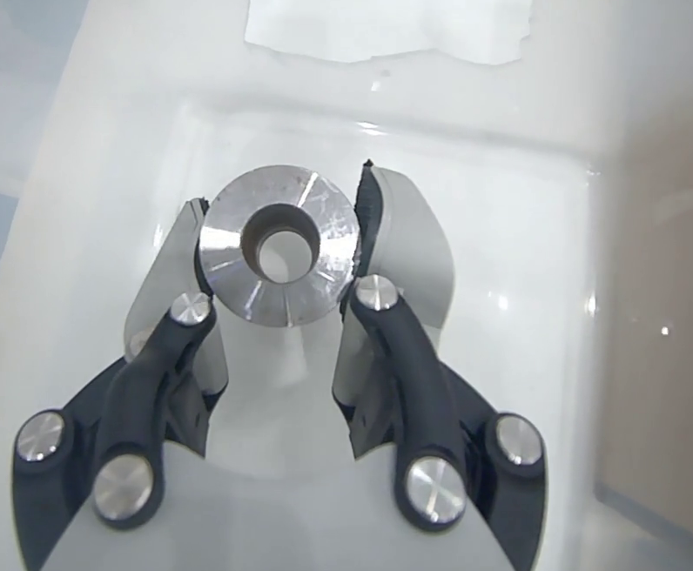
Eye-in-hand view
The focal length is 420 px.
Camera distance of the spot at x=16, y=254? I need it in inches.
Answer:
~5.3 inches
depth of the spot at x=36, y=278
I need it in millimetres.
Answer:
~139 millimetres
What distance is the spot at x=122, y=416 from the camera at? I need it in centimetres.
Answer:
~6.9 centimetres
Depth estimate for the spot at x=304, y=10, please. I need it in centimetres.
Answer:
~16.4 centimetres
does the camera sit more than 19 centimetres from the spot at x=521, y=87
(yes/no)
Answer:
no
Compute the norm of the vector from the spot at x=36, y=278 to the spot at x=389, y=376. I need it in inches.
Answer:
~5.2 inches
